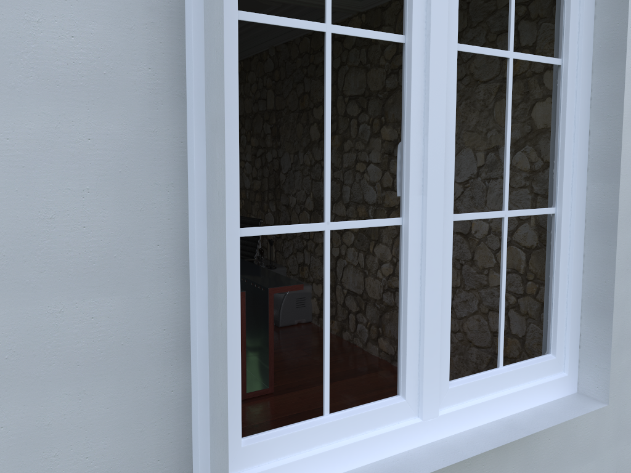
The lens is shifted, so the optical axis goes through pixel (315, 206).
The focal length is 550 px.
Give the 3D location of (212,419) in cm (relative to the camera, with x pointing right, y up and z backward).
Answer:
(-25, -52, -134)

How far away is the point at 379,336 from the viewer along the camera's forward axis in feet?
14.4

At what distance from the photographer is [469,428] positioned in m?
1.85

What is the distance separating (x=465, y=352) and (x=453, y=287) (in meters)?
0.42

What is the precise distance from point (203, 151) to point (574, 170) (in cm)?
144

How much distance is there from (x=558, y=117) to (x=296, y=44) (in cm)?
376

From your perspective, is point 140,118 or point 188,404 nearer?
point 140,118

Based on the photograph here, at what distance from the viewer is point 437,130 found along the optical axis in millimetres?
1672

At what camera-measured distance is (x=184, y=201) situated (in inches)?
56.2

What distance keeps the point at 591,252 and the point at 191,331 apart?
1.53 metres

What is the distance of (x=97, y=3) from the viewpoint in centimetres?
129

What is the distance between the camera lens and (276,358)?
4381 mm

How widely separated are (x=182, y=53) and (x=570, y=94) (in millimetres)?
1414

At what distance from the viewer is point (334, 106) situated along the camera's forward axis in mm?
4824

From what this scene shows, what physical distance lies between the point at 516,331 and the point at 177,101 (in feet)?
8.48

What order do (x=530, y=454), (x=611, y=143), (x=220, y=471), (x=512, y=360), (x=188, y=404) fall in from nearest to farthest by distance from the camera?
(x=220, y=471)
(x=188, y=404)
(x=611, y=143)
(x=530, y=454)
(x=512, y=360)

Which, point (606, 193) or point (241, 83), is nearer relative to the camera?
point (606, 193)

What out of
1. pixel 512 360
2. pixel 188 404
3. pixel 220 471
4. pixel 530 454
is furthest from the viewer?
pixel 512 360

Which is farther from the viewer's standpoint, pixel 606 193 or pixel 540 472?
pixel 540 472

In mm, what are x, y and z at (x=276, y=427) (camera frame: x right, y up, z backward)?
(-233, -1320, -3255)

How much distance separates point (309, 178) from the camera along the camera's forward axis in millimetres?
5263

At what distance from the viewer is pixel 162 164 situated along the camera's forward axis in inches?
54.7

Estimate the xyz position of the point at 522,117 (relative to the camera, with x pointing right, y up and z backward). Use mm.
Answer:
(1185, 504, -3118)
